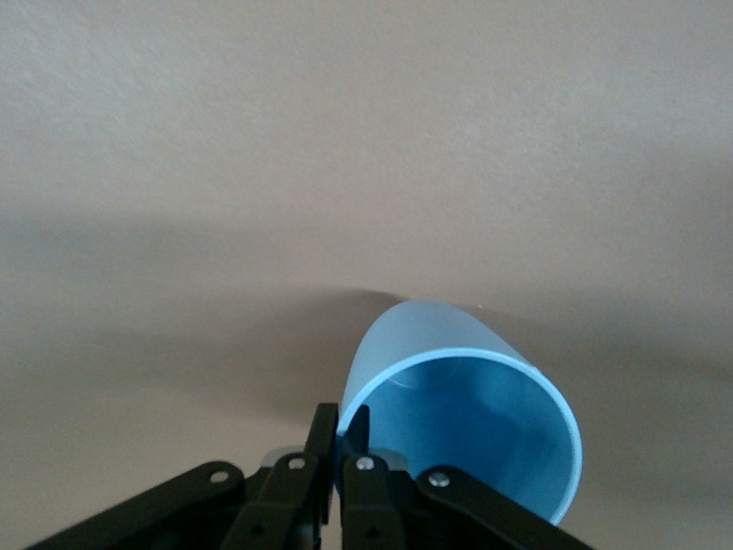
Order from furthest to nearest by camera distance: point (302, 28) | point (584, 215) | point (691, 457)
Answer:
point (691, 457) > point (584, 215) > point (302, 28)

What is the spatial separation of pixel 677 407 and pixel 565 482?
0.646 feet

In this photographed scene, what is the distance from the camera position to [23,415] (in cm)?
26.6

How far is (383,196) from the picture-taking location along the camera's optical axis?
24.6cm

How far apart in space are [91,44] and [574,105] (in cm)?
25.7

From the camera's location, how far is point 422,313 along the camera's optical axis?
0.659 ft

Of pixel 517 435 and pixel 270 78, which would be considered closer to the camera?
pixel 517 435

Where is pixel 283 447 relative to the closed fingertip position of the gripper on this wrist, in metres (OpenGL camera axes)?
(-0.043, -0.041, -0.110)

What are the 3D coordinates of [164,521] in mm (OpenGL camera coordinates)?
(-44, -52, -94)

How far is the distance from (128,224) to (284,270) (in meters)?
0.090

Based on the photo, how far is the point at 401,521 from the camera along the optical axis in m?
0.090

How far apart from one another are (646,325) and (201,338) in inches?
10.44

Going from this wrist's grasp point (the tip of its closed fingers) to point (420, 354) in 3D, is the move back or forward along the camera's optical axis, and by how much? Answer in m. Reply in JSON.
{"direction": "back", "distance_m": 0.044}

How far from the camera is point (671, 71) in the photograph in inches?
9.35

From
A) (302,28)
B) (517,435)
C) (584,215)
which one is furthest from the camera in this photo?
(584,215)

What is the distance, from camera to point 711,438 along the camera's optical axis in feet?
0.920

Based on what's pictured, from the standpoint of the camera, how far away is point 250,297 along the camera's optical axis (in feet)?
0.838

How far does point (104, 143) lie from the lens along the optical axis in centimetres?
23.7

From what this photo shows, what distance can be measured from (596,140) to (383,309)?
15.1 centimetres

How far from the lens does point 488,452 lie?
17.9 centimetres

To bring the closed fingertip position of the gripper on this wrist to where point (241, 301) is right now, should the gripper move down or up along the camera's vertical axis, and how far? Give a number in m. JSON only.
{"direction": "up", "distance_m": 0.050}

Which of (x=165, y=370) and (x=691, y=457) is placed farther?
(x=691, y=457)

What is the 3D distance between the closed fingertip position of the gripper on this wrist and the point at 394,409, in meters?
0.059

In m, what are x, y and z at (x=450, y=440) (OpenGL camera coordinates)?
(0.036, -0.072, -0.198)

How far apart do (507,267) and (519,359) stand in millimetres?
139

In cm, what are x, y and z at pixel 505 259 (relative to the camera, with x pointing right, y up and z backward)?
(7.8, 1.2, -25.4)

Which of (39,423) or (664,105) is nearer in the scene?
(664,105)
